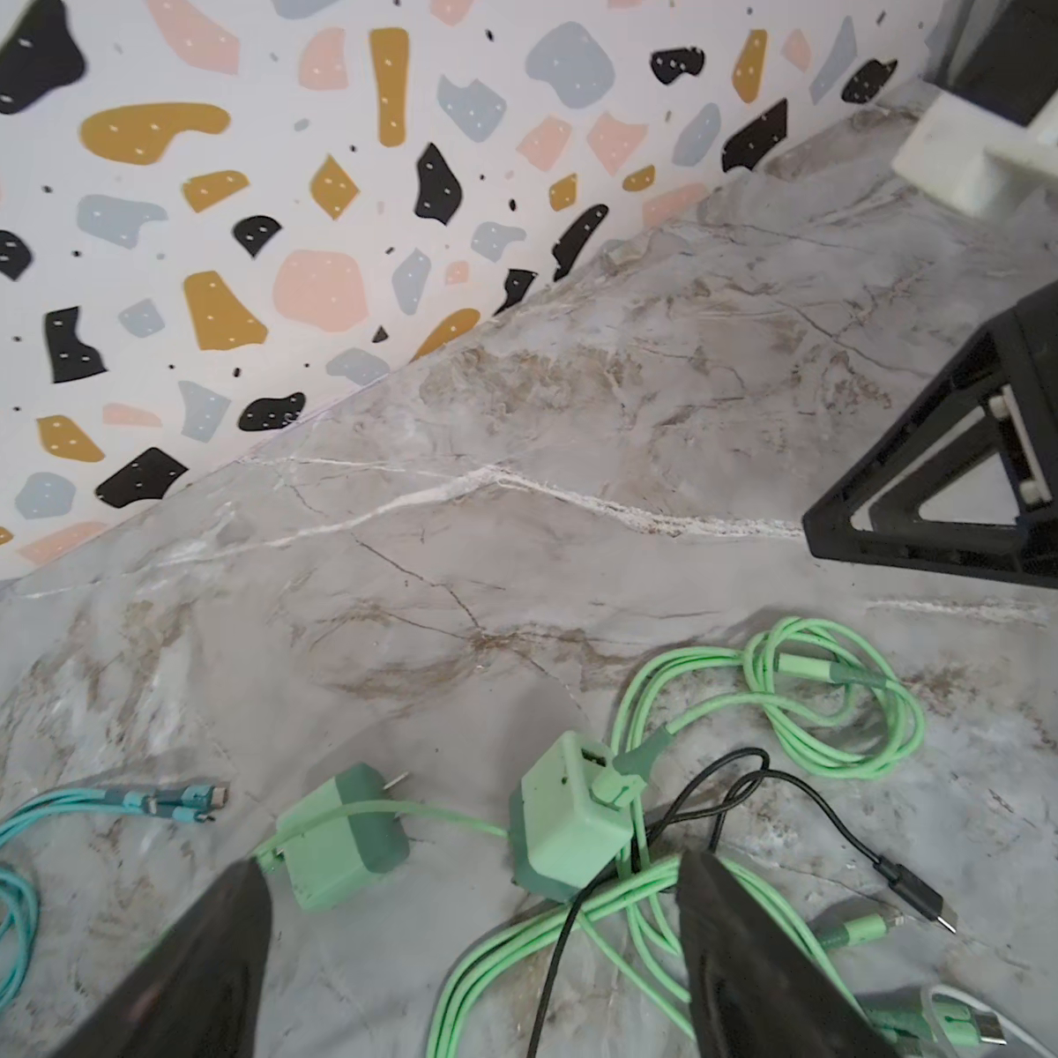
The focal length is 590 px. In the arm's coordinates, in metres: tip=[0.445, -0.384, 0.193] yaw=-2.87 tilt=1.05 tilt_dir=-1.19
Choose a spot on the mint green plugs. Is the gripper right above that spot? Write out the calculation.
Mint green plugs: pixel (570, 829)
Going straight down, the gripper lands at: (561, 923)
Error right in the picture ≈ 0.008 m
Error up in the picture ≈ 0.026 m
Picture right, in the arm's axes = (cos(yaw), sin(yaw)) = (cos(-2.87), sin(-2.87)) = (-0.963, -0.268)
Picture up, in the arm's axes = (-sin(yaw), cos(yaw)) = (0.268, -0.963)
Move = error right × picture right + error up × picture up = 0.008 × (-0.963, -0.268) + 0.026 × (0.268, -0.963) = (-0.001, -0.027) m
Target = tip + move = (0.445, -0.384) + (-0.001, -0.027) = (0.444, -0.411) m
Distance to move = √((-0.001)² + (-0.027)²) = 0.027 m
Lined up (within 0.02 m)? 0.027 ≥ 0.02, so no
